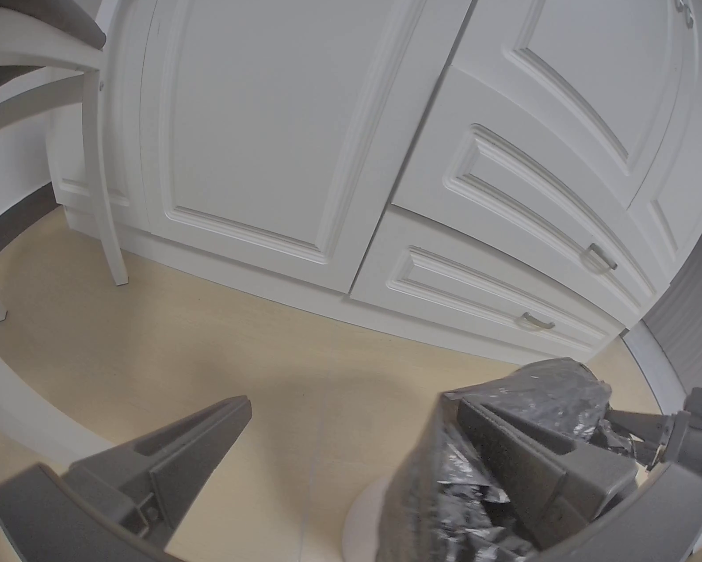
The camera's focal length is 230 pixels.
Compared with the point at <369, 314>, is the point at <391, 182> farther from the camera?
no
Work out how far the point at <234, 468> is from the camera's viewpoint. Roughly is fine. Reply in plain English.
Depth: 216 mm.
Which has the lower depth value, the point at <212, 274> or the point at <242, 479>? Reply in plain English.
Looks like the point at <242, 479>.
